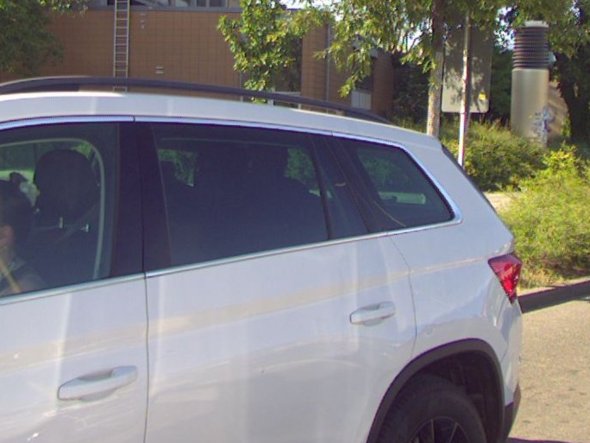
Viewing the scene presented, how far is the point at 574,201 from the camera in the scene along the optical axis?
11297mm

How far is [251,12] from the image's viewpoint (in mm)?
21657

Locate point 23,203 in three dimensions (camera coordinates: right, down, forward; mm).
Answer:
(-761, -45, 2325)

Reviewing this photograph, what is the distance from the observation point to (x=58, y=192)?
2.36m

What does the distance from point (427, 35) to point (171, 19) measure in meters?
21.0

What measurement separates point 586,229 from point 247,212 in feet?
25.1

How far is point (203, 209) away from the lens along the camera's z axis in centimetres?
320

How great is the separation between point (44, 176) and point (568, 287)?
7.48 meters

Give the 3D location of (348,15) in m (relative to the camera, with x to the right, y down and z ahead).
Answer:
(0.52, -2.01, 8.73)

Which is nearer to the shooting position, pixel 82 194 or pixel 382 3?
pixel 82 194

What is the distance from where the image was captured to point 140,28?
28227 mm

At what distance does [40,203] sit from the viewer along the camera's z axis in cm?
230

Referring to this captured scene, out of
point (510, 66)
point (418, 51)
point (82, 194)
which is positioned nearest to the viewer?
point (82, 194)

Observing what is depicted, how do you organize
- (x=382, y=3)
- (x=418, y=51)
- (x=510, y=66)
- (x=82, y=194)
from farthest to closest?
(x=510, y=66)
(x=418, y=51)
(x=382, y=3)
(x=82, y=194)

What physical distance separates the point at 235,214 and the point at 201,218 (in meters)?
0.13

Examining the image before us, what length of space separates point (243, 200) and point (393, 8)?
6.46 m

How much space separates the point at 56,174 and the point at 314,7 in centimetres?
706

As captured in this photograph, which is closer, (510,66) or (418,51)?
(418,51)

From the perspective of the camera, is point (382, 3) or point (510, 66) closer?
point (382, 3)

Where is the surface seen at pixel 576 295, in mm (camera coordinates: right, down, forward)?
(2674, 661, 8833)

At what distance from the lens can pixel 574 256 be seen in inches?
390

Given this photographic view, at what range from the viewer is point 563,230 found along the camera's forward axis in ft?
32.6

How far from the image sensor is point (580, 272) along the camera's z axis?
9.79 metres
